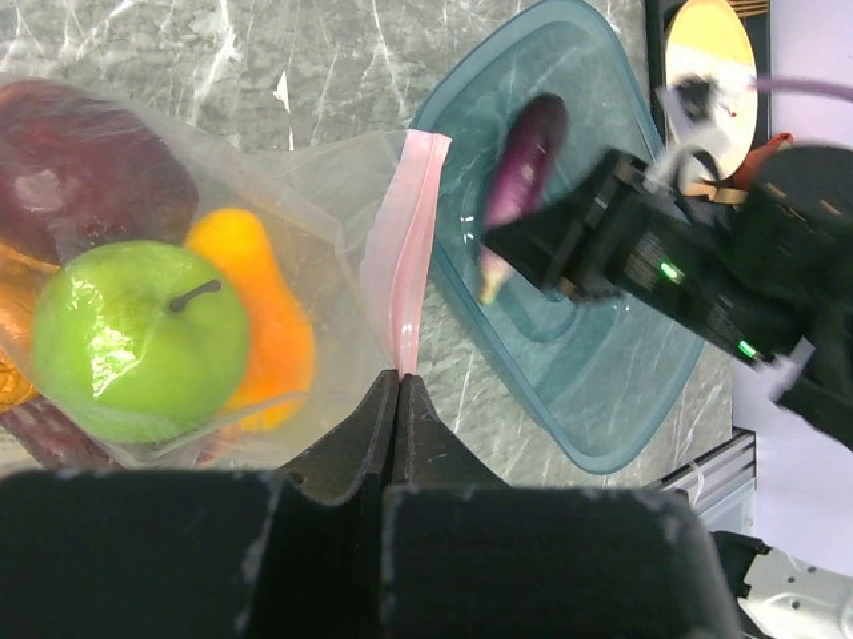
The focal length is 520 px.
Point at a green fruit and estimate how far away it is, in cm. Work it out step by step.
Position in the image: (140, 358)
Edge pixels: (140, 241), (140, 442)
Size in pixels = 442 - 241 = 201 px
Physical size ~ 8.0 cm
Depth = focal length * physical size / size in pixels = 520 * 8.0 / 201 = 20.7 cm
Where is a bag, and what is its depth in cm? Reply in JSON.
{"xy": [227, 293], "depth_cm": 22.9}
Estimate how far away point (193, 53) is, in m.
0.314
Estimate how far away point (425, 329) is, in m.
0.425
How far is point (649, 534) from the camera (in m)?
0.031
